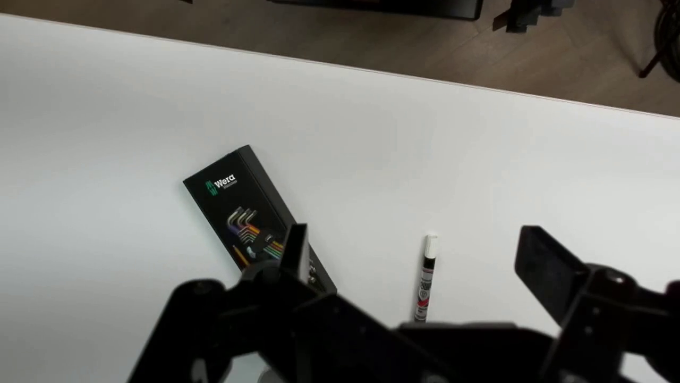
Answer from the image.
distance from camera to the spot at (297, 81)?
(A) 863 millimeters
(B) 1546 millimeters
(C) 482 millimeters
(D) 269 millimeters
(C)
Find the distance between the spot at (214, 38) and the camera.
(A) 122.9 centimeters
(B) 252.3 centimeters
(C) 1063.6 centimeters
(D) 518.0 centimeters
(A)
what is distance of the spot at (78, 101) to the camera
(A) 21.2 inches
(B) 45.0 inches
(A)
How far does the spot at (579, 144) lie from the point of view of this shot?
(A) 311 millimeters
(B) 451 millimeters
(B)
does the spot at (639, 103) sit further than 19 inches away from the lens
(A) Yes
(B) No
(A)
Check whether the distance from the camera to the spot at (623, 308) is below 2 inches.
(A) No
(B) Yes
(A)
